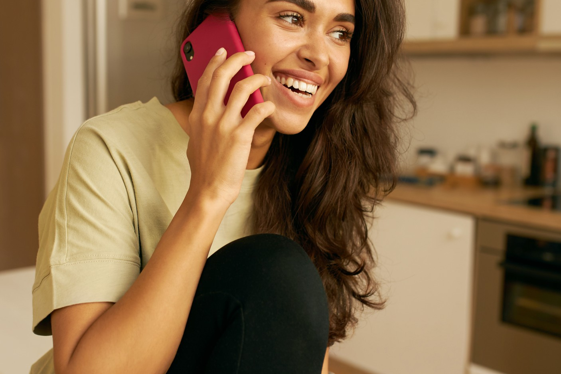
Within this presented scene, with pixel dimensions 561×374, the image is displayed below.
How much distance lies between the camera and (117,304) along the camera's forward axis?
81cm

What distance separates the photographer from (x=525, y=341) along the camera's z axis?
2.40m

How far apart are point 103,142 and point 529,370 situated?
6.61ft

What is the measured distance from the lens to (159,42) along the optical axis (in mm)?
3308

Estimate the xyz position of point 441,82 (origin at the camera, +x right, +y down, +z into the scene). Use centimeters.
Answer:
(80, -52, 330)

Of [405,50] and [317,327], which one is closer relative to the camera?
[317,327]

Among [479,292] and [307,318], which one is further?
[479,292]

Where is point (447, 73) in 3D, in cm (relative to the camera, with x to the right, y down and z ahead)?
(82, -56, 327)

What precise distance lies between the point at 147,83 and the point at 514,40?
69.4 inches

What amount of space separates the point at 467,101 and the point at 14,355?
2426mm

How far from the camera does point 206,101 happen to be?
0.89 metres

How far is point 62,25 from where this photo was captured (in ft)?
10.2

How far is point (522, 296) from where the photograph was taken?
2417 millimetres

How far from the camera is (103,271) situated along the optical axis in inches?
33.4

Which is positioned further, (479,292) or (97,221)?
(479,292)

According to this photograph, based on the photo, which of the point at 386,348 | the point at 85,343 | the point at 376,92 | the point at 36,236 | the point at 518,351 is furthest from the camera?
the point at 36,236

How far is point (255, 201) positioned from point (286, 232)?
81 mm

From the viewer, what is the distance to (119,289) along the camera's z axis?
2.81 ft

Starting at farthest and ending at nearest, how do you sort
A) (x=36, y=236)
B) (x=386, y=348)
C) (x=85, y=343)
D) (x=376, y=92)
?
(x=36, y=236) > (x=386, y=348) > (x=376, y=92) > (x=85, y=343)

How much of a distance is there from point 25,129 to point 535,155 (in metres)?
2.62

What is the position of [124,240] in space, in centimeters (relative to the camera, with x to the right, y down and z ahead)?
(-22, 8, 89)

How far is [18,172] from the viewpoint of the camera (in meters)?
3.64

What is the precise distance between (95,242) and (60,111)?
2.54 metres
